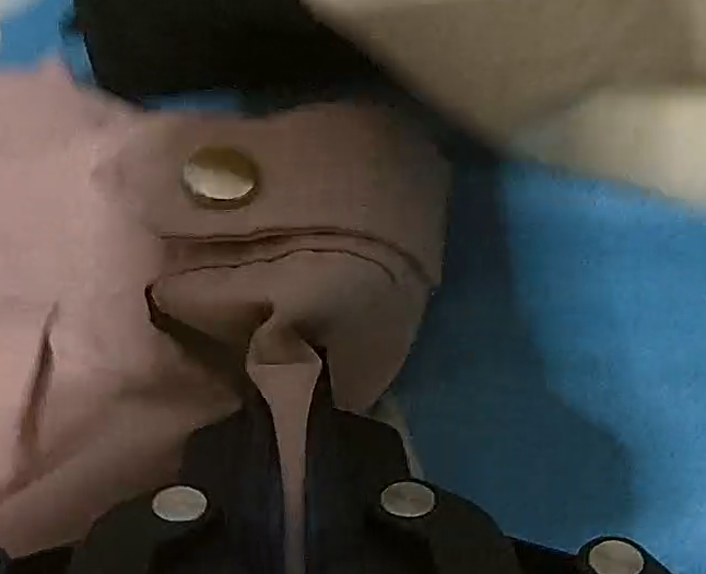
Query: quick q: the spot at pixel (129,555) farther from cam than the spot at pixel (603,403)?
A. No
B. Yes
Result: A
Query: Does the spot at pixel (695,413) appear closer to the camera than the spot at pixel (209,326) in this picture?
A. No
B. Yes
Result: A
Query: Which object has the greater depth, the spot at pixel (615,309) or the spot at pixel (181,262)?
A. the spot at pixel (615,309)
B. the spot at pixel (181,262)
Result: A
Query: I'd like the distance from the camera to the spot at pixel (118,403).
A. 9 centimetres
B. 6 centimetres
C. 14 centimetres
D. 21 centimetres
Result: C
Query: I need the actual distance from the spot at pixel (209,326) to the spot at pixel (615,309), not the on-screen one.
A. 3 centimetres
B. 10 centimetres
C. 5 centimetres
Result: B
